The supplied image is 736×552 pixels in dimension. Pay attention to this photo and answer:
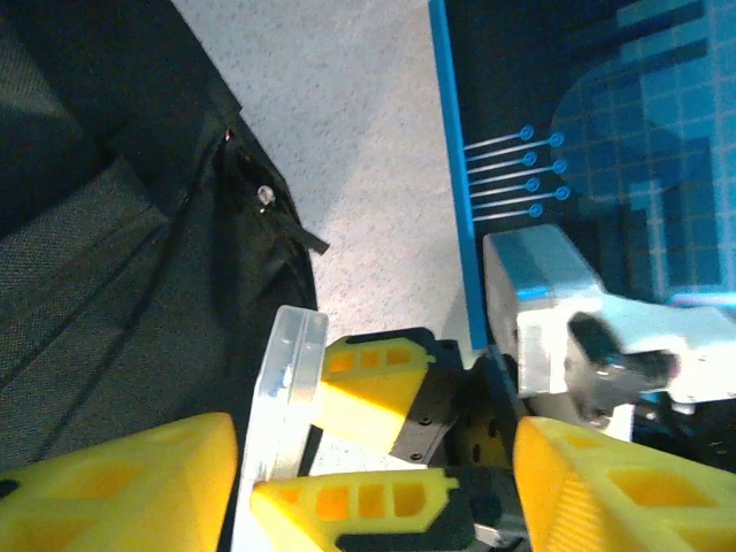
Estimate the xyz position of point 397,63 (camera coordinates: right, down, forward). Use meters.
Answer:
(0.036, -0.256, 0.538)

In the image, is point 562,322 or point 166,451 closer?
point 166,451

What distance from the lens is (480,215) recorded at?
69.3 cm

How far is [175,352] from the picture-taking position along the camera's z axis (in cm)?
23.6

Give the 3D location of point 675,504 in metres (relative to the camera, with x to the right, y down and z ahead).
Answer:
(0.045, 0.034, 0.065)

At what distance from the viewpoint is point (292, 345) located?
144mm

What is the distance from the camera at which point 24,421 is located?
181 mm

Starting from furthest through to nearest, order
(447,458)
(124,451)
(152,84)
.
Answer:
(152,84), (447,458), (124,451)

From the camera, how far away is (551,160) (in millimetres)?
621

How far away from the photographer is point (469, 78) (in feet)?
2.203

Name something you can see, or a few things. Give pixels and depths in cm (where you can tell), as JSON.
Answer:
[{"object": "speckled table", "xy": [357, 138], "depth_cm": 46.4}, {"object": "gripped clear pencil case", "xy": [278, 391]}]

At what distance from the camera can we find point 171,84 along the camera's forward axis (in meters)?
0.228

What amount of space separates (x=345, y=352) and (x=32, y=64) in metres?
0.158

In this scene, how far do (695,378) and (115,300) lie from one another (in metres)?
0.224

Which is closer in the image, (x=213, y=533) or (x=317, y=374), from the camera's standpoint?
(x=213, y=533)

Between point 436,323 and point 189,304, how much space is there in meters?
0.379

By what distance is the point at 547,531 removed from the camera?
7.6 centimetres
